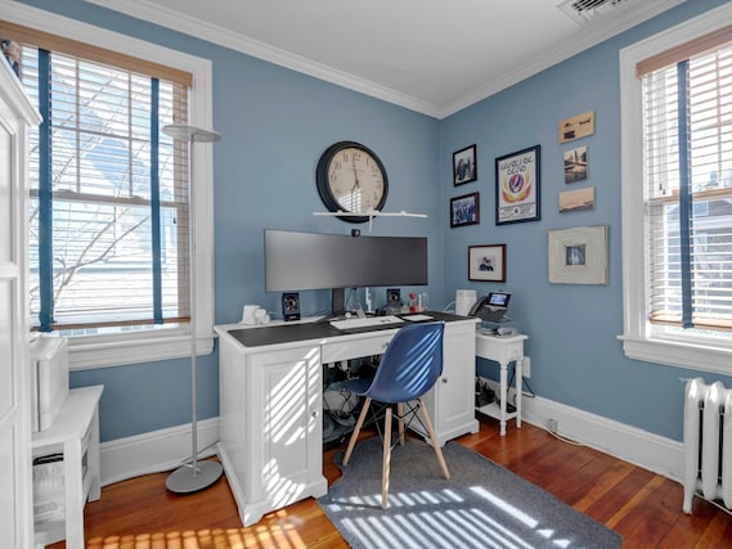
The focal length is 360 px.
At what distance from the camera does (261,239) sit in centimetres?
244

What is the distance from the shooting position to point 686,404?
1650mm

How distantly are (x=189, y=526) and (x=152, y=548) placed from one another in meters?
0.15

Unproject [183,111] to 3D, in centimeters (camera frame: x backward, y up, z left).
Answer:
(-223, 99, 110)

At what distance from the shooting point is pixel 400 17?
2108mm

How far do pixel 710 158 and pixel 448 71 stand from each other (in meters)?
1.74

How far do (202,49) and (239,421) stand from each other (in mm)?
2174

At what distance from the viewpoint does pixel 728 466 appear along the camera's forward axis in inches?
59.5

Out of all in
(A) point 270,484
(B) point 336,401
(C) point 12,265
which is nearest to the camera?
(C) point 12,265

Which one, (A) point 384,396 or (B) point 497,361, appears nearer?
(A) point 384,396

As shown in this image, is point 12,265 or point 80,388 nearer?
point 12,265

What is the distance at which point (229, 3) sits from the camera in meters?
2.03

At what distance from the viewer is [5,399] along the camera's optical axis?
103cm

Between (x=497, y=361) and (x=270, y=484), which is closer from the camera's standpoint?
(x=270, y=484)

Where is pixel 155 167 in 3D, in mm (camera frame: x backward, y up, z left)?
(-2114, 612, 1204)

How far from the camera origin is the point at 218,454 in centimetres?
227

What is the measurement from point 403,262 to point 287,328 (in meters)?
1.03

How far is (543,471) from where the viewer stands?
201 cm

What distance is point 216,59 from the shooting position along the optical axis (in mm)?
2280

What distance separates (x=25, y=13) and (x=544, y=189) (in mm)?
3058

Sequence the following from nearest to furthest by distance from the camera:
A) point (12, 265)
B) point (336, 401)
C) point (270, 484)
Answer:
point (12, 265) < point (270, 484) < point (336, 401)

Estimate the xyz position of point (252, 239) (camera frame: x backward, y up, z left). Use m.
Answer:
(-2.41, 0.23, 0.74)

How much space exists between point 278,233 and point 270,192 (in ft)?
1.41
